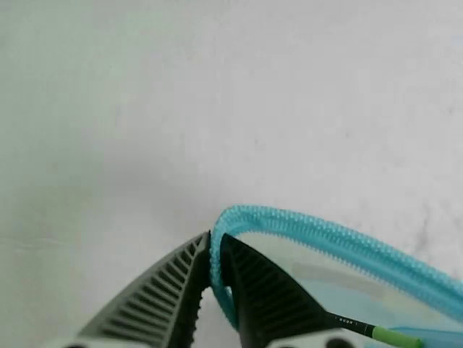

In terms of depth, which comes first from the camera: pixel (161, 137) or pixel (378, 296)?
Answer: Looking at pixel (161, 137) and pixel (378, 296), the camera sits closer to pixel (378, 296).
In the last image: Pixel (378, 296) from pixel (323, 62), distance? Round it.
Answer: The vector from pixel (378, 296) to pixel (323, 62) has a length of 20 cm.
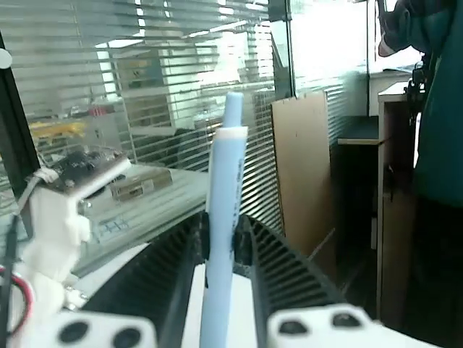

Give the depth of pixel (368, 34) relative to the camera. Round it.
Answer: The distance from the camera to pixel (368, 34) is 174 cm.
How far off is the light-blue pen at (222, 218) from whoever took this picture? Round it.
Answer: The light-blue pen at (222, 218) appears at a camera distance of 13 cm.
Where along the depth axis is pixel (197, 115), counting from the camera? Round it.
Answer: The z-distance from the camera to pixel (197, 115) is 90 cm.
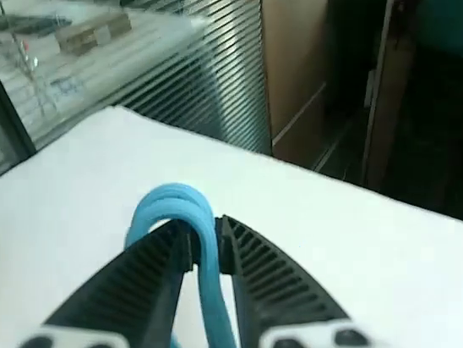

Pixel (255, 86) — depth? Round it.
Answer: Pixel (255, 86) is at a depth of 124 cm.
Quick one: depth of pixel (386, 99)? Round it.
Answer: The distance from the camera to pixel (386, 99) is 120 cm.
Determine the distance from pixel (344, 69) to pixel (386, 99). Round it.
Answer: Pixel (344, 69) and pixel (386, 99) sit about 61 cm from each other.
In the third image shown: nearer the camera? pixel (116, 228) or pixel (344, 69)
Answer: Of pixel (116, 228) and pixel (344, 69), the camera is closer to pixel (116, 228).
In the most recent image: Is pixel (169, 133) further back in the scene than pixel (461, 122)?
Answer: No.
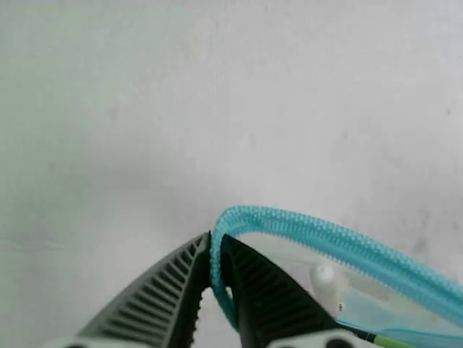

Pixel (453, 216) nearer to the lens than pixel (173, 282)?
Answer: No.
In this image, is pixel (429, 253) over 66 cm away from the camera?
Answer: No.
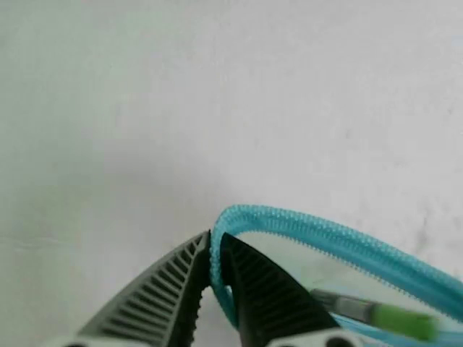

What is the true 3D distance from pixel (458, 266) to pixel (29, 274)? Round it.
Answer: The distance of pixel (458, 266) from pixel (29, 274) is about 36 cm.
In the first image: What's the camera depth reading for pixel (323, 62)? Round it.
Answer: Looking through the camera, pixel (323, 62) is about 29 cm away.
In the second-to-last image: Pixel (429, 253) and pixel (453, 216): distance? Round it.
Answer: Straight-line distance, pixel (429, 253) to pixel (453, 216): 4 cm.
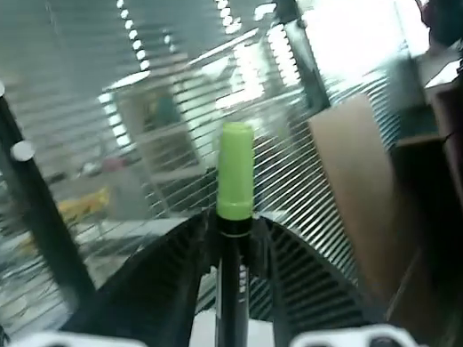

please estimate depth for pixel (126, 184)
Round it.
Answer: Pixel (126, 184) has a depth from the camera of 80 cm.
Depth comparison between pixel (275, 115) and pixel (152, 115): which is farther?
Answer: Between pixel (152, 115) and pixel (275, 115), the one that lies farther from the camera is pixel (275, 115).
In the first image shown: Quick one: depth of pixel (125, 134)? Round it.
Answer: Seen from the camera, pixel (125, 134) lies at a depth of 30 cm.
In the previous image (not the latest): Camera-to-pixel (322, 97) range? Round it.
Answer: Looking through the camera, pixel (322, 97) is about 29 cm away.
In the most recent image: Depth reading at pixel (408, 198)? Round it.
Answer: Relative to the camera, pixel (408, 198) sits at a depth of 158 cm.
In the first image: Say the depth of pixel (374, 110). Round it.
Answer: The distance between the lens and pixel (374, 110) is 28 cm.
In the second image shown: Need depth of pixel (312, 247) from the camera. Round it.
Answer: The depth of pixel (312, 247) is 149 cm.
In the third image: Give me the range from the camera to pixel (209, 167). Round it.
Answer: The camera sees pixel (209, 167) at a depth of 59 cm.
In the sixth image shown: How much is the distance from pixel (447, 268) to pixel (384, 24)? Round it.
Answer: The straight-line distance between pixel (447, 268) and pixel (384, 24) is 110 cm.
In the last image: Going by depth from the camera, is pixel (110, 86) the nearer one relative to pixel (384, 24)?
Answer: Yes.
